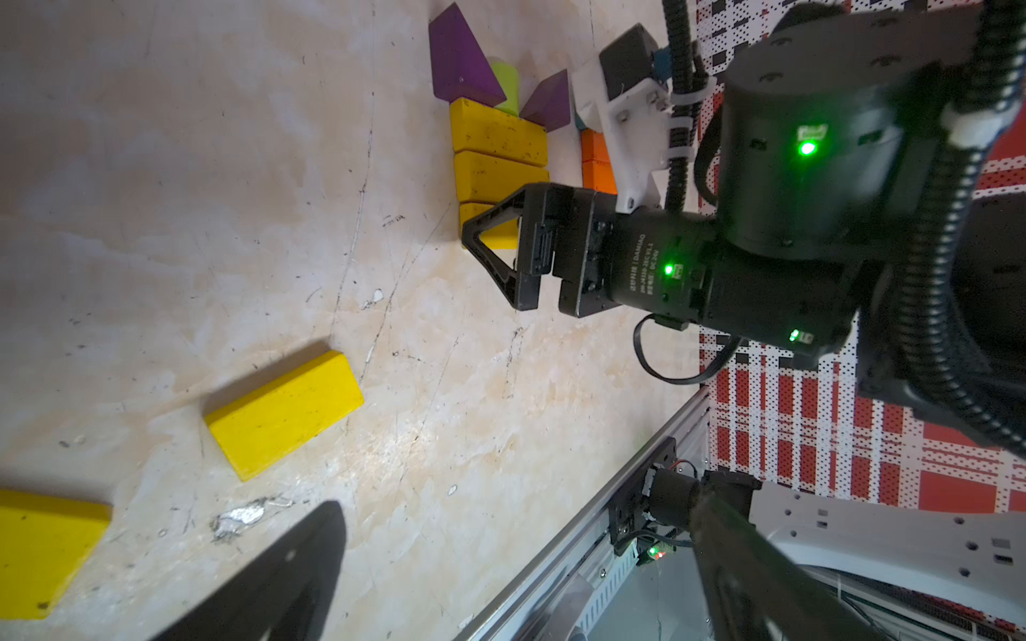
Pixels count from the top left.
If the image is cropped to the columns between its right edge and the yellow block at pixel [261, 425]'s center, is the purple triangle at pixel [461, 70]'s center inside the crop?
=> yes
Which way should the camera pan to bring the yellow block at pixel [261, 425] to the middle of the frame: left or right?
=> left
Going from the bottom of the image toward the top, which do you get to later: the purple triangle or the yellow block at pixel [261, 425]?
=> the purple triangle
